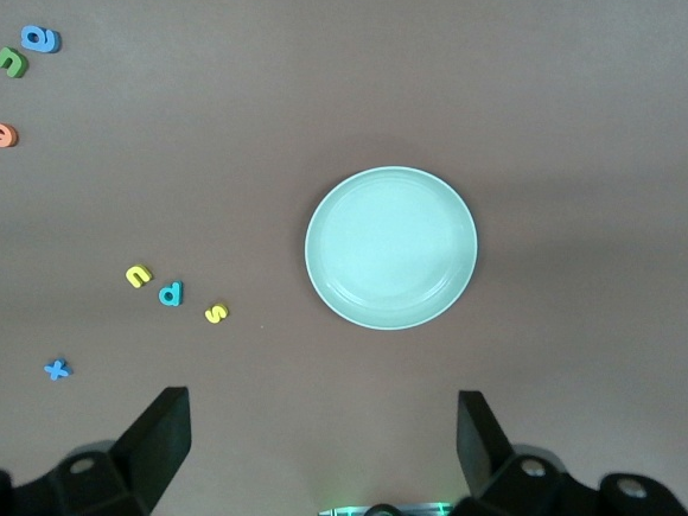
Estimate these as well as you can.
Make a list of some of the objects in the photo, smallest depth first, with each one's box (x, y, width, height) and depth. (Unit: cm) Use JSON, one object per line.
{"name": "blue letter", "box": [21, 25, 39, 28], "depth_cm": 47.8}
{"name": "turquoise plate", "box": [305, 166, 173, 164], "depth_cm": 55.1}
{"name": "yellow letter", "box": [126, 265, 26, 23], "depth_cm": 55.2}
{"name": "blue letter", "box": [159, 281, 24, 26], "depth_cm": 56.4}
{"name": "yellow letter", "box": [205, 304, 24, 20], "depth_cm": 57.0}
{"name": "blue plus sign", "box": [44, 359, 27, 22], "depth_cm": 58.5}

